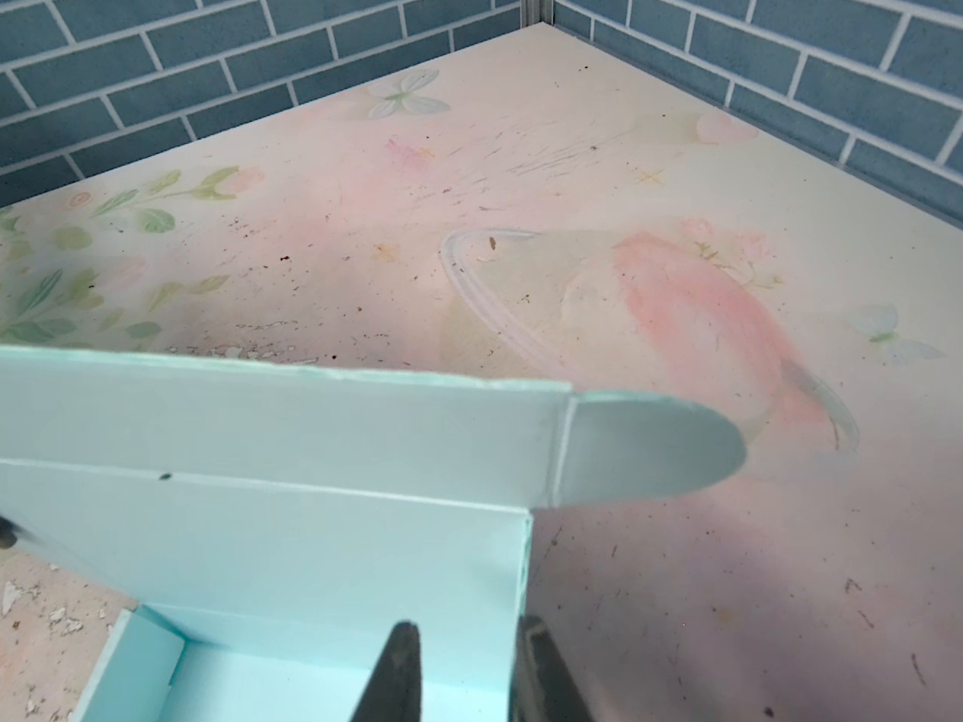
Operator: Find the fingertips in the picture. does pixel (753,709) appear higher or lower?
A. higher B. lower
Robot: B
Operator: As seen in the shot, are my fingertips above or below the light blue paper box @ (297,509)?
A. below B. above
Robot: A
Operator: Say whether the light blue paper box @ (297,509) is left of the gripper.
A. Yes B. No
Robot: A
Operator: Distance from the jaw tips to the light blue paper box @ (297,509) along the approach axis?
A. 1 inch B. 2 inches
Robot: A
